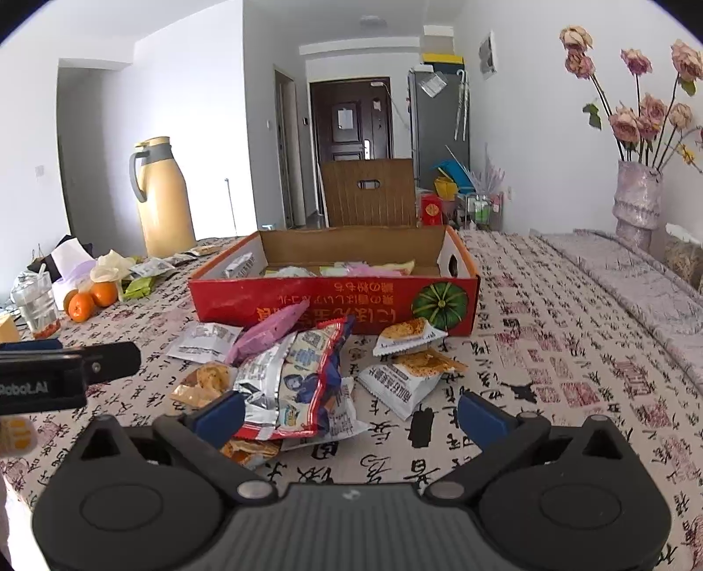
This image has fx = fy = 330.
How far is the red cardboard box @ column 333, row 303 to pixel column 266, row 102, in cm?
330.0 cm

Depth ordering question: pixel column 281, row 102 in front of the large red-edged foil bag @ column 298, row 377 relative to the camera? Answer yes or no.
no

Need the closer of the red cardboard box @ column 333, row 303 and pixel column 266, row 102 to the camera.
the red cardboard box @ column 333, row 303

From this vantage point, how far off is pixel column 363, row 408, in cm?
25.5 cm

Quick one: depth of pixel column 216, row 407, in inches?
4.2 in

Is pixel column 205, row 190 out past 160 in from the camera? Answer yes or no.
no

